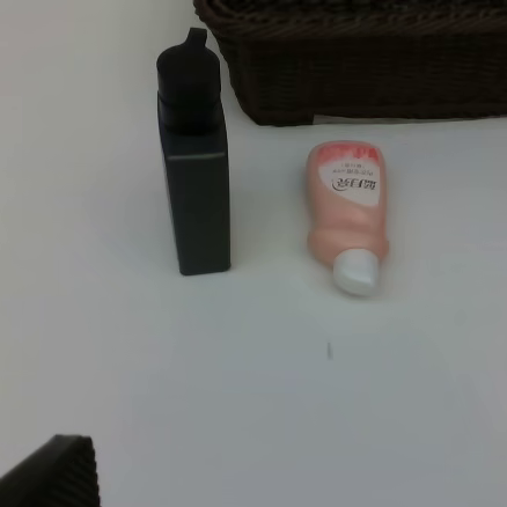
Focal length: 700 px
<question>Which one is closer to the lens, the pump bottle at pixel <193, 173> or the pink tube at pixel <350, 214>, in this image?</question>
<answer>the pump bottle</answer>
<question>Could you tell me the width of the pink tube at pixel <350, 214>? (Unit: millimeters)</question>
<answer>48 mm</answer>
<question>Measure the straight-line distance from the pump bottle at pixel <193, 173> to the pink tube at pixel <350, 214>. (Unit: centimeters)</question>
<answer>11.4 cm</answer>
